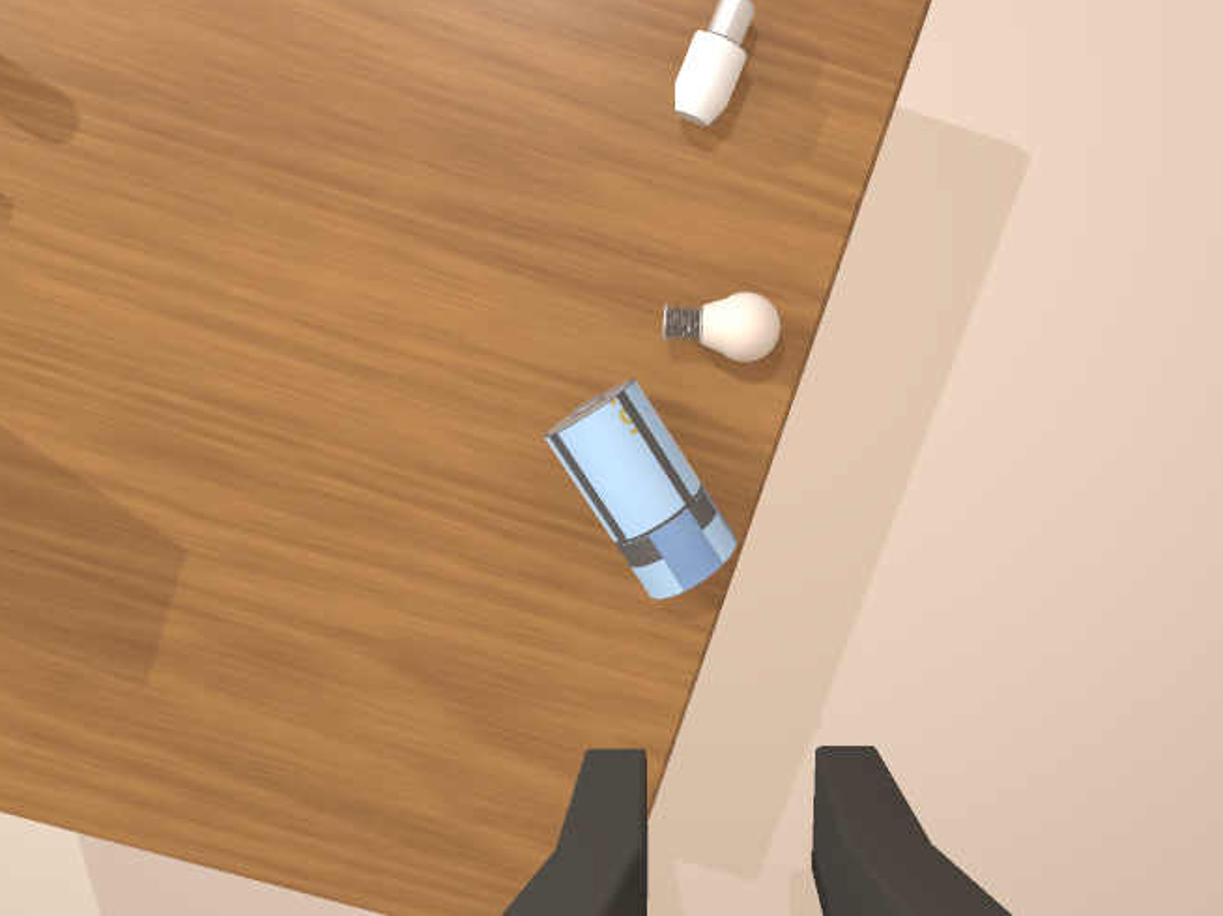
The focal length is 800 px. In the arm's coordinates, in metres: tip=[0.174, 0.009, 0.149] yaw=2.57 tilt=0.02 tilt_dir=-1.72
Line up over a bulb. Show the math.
Bulb: pixel (728, 326)
Spot straight below the gripper: (701, 549)
Offset right in the picture ~ 0.009 m
Offset up in the picture ~ 0.066 m
Picture right, in the arm's axes = (cos(yaw), sin(yaw)) = (cos(2.57), sin(2.57)) = (-0.841, 0.541)
Picture up, in the arm's axes = (-sin(yaw), cos(yaw)) = (-0.541, -0.841)
Move = offset right * picture right + offset up * picture up = 0.009 * (-0.841, 0.541) + 0.066 * (-0.541, -0.841) = (-0.043, -0.051) m
Goal = tip + move = (0.174, 0.009) + (-0.043, -0.051) = (0.131, -0.042) m
Length of the move = sqrt((-0.043)**2 + (-0.051)**2) = 0.067 m
Already lined up (within 0.02 m)? 0.067 >= 0.02, so no
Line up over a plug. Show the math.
Plug: pixel (713, 62)
Spot straight below the gripper: (701, 549)
Offset right in the picture ~ 0.005 m
Offset up in the picture ~ 0.141 m
Picture right, in the arm's axes = (cos(yaw), sin(yaw)) = (cos(2.57), sin(2.57)) = (-0.841, 0.541)
Picture up, in the arm's axes = (-sin(yaw), cos(yaw)) = (-0.541, -0.841)
Move = offset right * picture right + offset up * picture up = 0.005 * (-0.841, 0.541) + 0.141 * (-0.541, -0.841) = (-0.080, -0.116) m
Goal = tip + move = (0.174, 0.009) + (-0.080, -0.116) = (0.094, -0.107) m
Length of the move = sqrt((-0.080)**2 + (-0.116)**2) = 0.141 m
Already lined up (within 0.02 m)? 0.141 >= 0.02, so no
